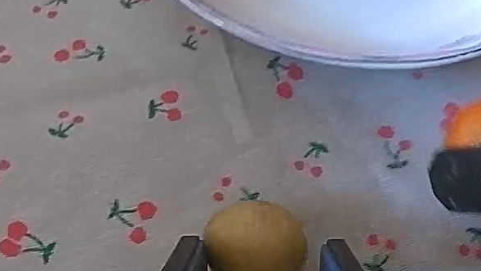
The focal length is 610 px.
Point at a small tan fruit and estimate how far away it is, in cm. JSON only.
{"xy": [253, 240], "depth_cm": 15.6}
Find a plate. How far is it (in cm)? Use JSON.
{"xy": [326, 0], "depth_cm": 24.5}
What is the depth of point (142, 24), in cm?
23.8
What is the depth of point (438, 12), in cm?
24.6
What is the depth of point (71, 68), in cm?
22.3
